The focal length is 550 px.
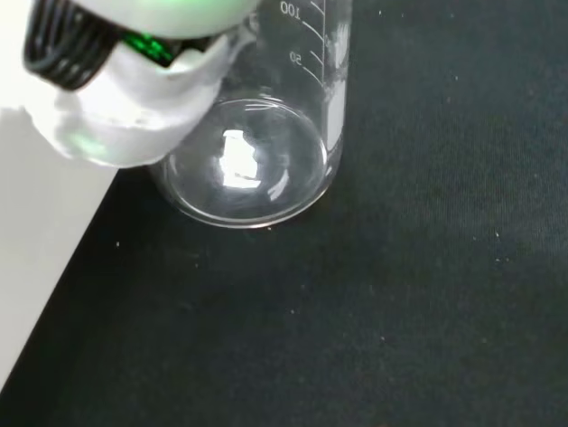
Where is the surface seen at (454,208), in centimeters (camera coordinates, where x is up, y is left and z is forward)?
(0.2, -5.5, 17.7)

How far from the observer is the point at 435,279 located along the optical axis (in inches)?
6.41

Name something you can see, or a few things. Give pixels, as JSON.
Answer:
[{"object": "scale", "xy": [32, 231]}, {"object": "beaker", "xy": [254, 149]}]

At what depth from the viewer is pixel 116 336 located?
0.156 meters

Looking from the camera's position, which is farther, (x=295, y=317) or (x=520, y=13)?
(x=520, y=13)

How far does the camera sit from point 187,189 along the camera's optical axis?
18.2 centimetres

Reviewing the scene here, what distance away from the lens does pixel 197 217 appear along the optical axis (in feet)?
0.584

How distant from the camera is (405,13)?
232mm

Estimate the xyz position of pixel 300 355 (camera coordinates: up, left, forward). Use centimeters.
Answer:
(-3.9, -0.4, 15.1)

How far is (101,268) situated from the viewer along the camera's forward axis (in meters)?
0.169

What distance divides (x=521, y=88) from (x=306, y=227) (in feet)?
0.331

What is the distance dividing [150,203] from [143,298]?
0.035m

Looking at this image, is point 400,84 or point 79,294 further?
point 400,84

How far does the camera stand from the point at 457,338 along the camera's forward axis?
5.99 inches

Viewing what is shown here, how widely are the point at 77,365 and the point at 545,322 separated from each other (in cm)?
12.9

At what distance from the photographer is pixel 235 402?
144mm

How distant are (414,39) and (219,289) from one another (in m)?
0.131

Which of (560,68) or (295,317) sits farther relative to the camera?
(560,68)
